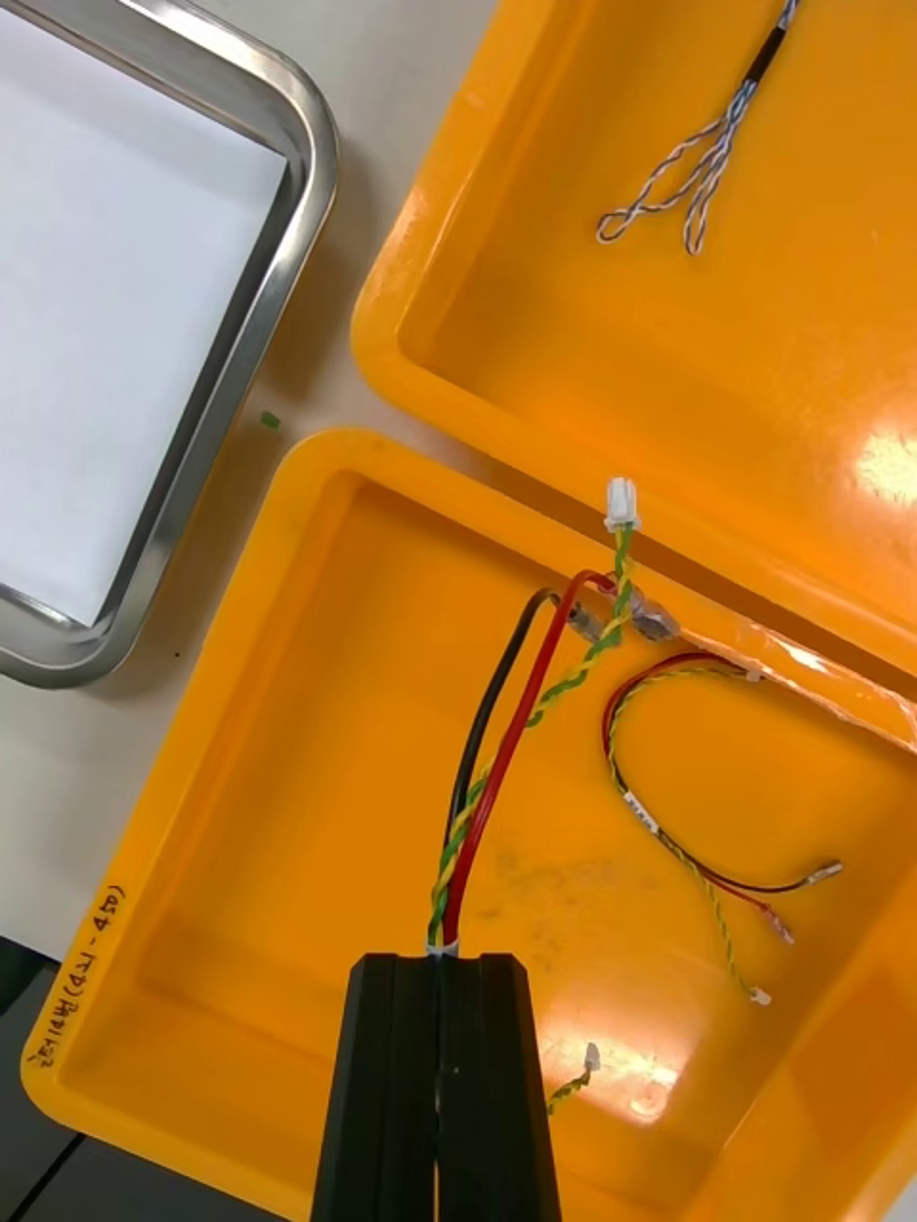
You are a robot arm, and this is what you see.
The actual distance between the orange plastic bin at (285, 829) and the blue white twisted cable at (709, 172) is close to 33 centimetres.
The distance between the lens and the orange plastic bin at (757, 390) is 30 centimetres.
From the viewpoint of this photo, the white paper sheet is 30 centimetres away.
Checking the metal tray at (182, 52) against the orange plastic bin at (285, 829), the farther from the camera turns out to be the orange plastic bin.
